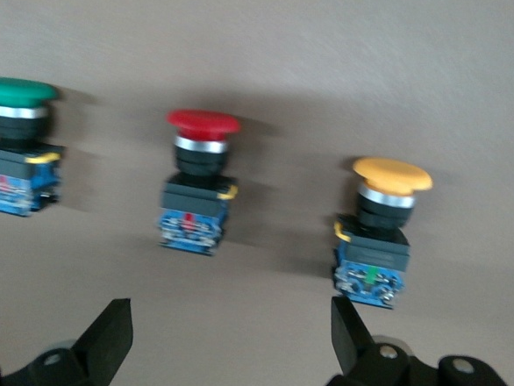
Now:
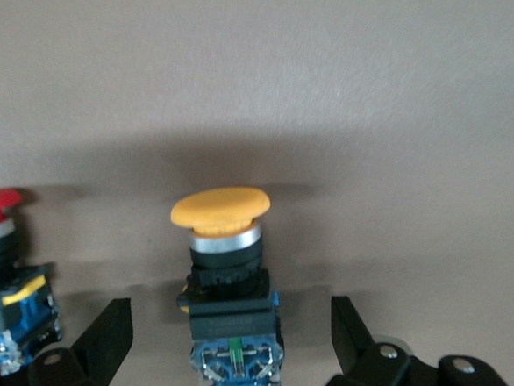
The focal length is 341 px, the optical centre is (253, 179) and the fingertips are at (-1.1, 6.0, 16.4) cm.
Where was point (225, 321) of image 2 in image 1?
[372, 253]
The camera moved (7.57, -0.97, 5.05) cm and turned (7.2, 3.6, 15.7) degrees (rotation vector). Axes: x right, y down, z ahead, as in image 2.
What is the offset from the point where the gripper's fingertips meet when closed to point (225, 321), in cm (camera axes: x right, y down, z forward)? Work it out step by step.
Same point in image 1: (372, 253)
Lens distortion: small
Corrected for the turn = (372, 253) rotated by (-7.2, -3.6, -15.7) degrees = (373, 264)
Shift in x = 373 - 225 = 148 px
Pixels from centre = 373 - 253 = 120 px
Depth = (focal length * move right - pixels from centre * move ahead) / shift = (341 * 7.57 - 120 * 5.05) / 148 = (2581.37 - 606) / 148 = 1975.37 / 148 = 13.3 cm
Right of the camera = (x - centre x) * depth / focal length = (225 - 253) * 13.3 / 341 = -1.1 cm
Down from the camera = (y - centre y) * depth / focal length = (321 - 179) * 13.3 / 341 = 5.5 cm
From the fingertips = (right, down, depth) - fingertips = (-1.1, 5.5, 13.3) - (-1.1, 6.0, 16.4) = (0.0, -0.5, -3.1) cm
Between the fingers? maybe
